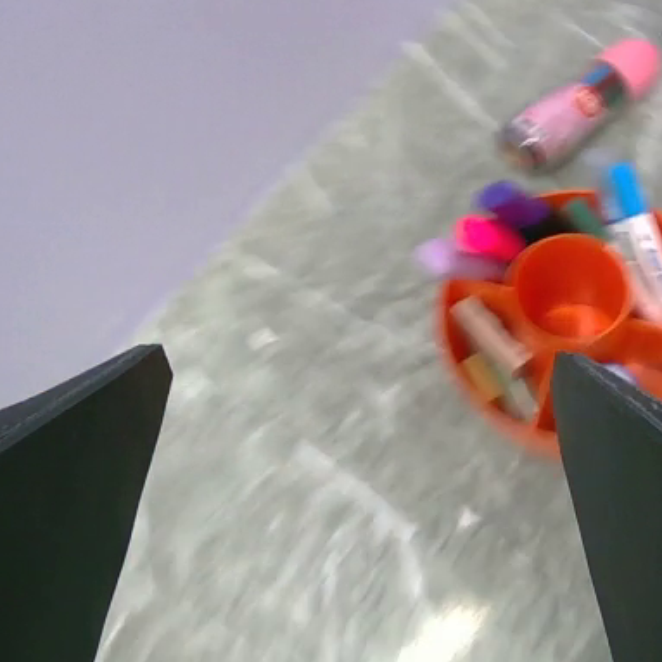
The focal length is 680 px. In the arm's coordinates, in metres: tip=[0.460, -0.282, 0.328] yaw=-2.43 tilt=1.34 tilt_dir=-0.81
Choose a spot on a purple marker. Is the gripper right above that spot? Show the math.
Purple marker: at (439, 254)
Going straight down, the gripper lands at: (488, 525)
Gap right in the picture ≈ -0.007 m
Gap up in the picture ≈ 0.124 m
Picture right, in the arm's axes = (cos(yaw), sin(yaw)) = (cos(-2.43), sin(-2.43)) = (-0.757, -0.653)
Picture up, in the arm's axes = (-sin(yaw), cos(yaw)) = (0.653, -0.757)
Move = gap right × picture right + gap up × picture up = -0.007 × (-0.757, -0.653) + 0.124 × (0.653, -0.757) = (0.086, -0.089) m
New position = tip + move = (0.460, -0.282) + (0.086, -0.089) = (0.546, -0.371) m
Length of the move = √(0.086² + (-0.089)²) = 0.124 m
Lined up (within 0.02 m)? 0.124 ≥ 0.02, so no
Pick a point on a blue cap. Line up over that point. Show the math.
Blue cap: at (631, 203)
Going straight down, the gripper lands at: (488, 525)
Gap right in the picture ≈ 0.098 m
Gap up in the picture ≈ 0.157 m
Picture right, in the arm's axes = (cos(yaw), sin(yaw)) = (cos(-2.43), sin(-2.43)) = (-0.757, -0.653)
Picture up, in the arm's axes = (-sin(yaw), cos(yaw)) = (0.653, -0.757)
Move = gap right × picture right + gap up × picture up = 0.098 × (-0.757, -0.653) + 0.157 × (0.653, -0.757) = (0.028, -0.183) m
New position = tip + move = (0.460, -0.282) + (0.028, -0.183) = (0.488, -0.465) m
Length of the move = √(0.028² + (-0.183)²) = 0.185 m
Lined up before the move (within 0.02 m)? 0.185 ≥ 0.02, so no
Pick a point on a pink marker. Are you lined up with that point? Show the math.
Pink marker: at (553, 125)
Going straight down, the gripper lands at: (488, 525)
Gap right in the picture ≈ 0.066 m
Gap up in the picture ≈ 0.273 m
Picture right, in the arm's axes = (cos(yaw), sin(yaw)) = (cos(-2.43), sin(-2.43)) = (-0.757, -0.653)
Picture up, in the arm's axes = (-sin(yaw), cos(yaw)) = (0.653, -0.757)
Move = gap right × picture right + gap up × picture up = 0.066 × (-0.757, -0.653) + 0.273 × (0.653, -0.757) = (0.128, -0.250) m
New position = tip + move = (0.460, -0.282) + (0.128, -0.250) = (0.588, -0.532) m
Length of the move = √(0.128² + (-0.250)²) = 0.281 m
Lined up (within 0.02 m)? 0.281 ≥ 0.02, so no
